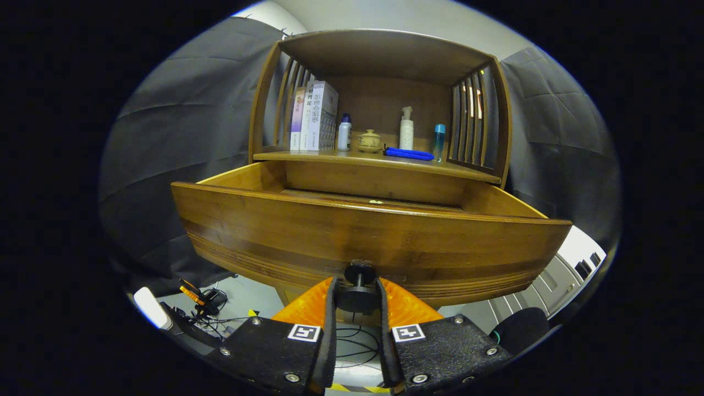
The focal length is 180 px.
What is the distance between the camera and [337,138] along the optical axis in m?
0.596

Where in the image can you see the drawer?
(373, 236)

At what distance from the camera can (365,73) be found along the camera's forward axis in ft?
1.584

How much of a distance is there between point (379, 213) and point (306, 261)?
8.6 cm

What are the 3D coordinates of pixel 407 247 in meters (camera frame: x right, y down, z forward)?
(0.040, 0.038, 0.136)

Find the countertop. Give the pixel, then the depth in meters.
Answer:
(373, 160), 0.313 meters

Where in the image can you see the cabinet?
(379,55)

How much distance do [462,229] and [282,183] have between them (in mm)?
423

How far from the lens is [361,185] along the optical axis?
42.9cm

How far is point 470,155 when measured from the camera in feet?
1.363

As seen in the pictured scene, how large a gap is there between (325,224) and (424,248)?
0.082 meters

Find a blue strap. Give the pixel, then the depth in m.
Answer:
(408, 154), 0.452 m

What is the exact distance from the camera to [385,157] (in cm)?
38.3

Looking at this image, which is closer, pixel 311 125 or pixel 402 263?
pixel 402 263

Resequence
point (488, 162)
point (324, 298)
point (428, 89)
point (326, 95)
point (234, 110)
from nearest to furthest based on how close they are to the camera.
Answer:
point (324, 298), point (488, 162), point (326, 95), point (428, 89), point (234, 110)

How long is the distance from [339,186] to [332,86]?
47.7cm

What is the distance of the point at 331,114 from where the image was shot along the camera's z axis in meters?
0.509

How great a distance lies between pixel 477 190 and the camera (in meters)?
0.343

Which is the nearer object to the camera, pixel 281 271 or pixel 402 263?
pixel 402 263

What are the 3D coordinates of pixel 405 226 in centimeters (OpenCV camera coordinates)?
(3.6, 1.8, 12.9)

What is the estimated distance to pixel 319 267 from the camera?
0.155 meters
